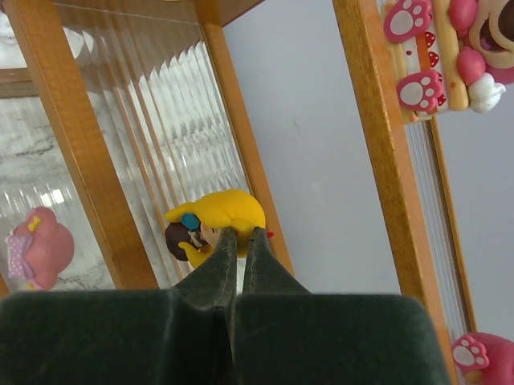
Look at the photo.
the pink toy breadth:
0.04 meters.
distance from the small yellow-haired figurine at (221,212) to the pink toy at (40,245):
0.14 meters.
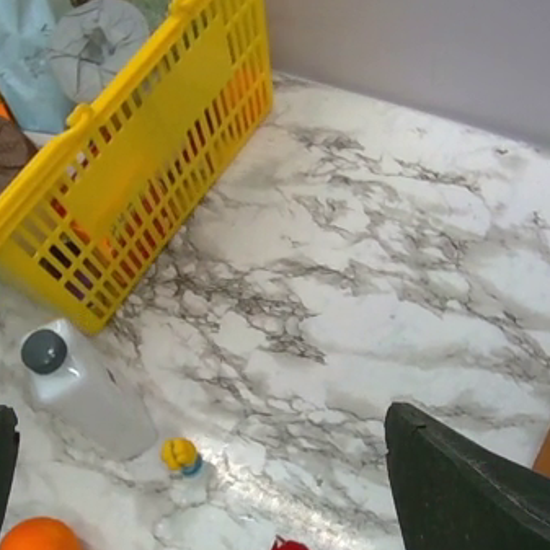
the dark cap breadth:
0.03 meters.
